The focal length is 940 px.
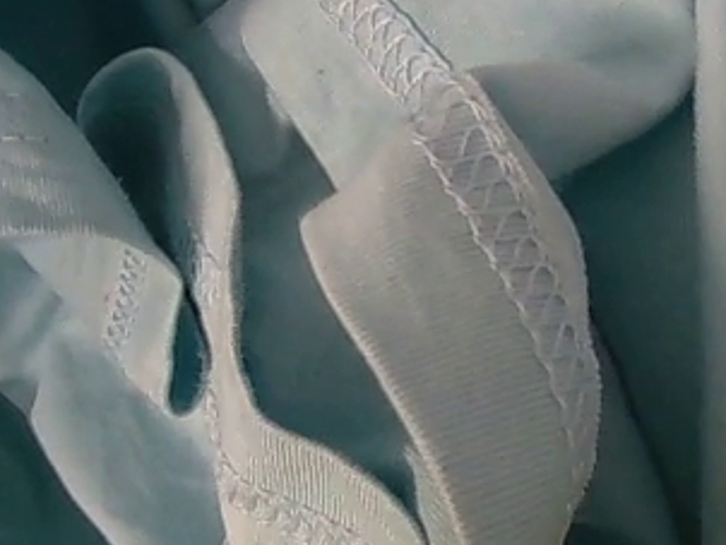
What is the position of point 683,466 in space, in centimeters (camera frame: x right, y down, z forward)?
(4.0, 2.5, 11.3)

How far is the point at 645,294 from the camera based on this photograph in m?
0.115

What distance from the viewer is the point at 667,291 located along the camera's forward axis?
0.113 metres

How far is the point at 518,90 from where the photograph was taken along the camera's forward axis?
10.1 centimetres

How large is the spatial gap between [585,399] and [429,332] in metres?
0.016

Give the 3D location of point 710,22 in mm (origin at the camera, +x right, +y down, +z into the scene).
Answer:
(39, -28, 103)

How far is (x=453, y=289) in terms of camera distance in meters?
0.082

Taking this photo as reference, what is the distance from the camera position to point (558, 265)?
8.5 cm

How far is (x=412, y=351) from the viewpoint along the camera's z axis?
0.080m

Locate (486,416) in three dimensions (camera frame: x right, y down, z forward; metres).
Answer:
(0.011, 0.012, 0.080)

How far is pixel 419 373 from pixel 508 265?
0.043 ft

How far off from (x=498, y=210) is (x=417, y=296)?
11 millimetres

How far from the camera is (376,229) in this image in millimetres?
84

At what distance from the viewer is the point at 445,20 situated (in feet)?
0.378

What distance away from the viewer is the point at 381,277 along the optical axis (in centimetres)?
8.2
